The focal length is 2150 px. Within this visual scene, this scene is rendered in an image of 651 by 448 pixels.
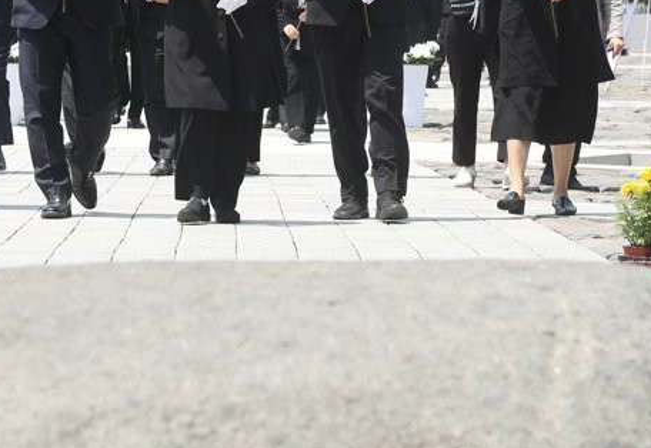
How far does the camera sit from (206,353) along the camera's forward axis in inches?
156

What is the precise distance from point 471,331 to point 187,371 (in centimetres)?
57

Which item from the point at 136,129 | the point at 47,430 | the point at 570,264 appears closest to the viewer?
the point at 47,430

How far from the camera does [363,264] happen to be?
4.67m

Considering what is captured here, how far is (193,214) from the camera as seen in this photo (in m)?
10.6

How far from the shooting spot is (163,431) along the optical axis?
3.85 meters

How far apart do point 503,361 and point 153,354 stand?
0.66 metres

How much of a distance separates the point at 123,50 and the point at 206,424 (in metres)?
12.6

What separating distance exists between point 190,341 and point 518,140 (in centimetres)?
747

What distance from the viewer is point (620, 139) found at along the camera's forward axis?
17.6 metres

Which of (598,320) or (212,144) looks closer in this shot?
(598,320)

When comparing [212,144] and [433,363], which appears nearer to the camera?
[433,363]

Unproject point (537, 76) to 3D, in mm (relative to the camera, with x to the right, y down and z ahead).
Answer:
(1101, -770, 11283)

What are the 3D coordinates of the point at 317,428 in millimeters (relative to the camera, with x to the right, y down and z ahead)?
(-15, 371, 3900)

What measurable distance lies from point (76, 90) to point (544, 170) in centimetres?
328

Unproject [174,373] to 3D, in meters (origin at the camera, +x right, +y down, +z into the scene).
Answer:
(-0.27, 0.27, 3.90)

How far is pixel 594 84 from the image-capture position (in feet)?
37.8

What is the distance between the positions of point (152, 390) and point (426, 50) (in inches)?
554

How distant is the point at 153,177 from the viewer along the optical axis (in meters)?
13.9

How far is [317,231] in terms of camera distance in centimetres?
1029

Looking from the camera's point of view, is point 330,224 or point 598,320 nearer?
point 598,320

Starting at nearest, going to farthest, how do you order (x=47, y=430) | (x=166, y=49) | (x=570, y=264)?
(x=47, y=430) → (x=570, y=264) → (x=166, y=49)

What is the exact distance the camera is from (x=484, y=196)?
12610 mm
